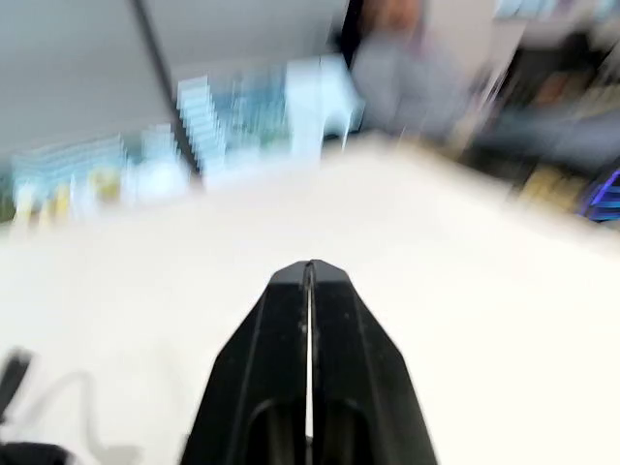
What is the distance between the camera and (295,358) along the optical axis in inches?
2.39

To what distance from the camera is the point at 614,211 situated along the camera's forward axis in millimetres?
351

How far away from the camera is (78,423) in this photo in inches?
8.27

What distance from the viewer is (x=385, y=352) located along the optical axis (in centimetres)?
6.2

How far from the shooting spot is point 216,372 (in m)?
0.060

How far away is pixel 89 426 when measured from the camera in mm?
208

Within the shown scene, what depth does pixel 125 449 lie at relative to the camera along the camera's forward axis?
195 mm
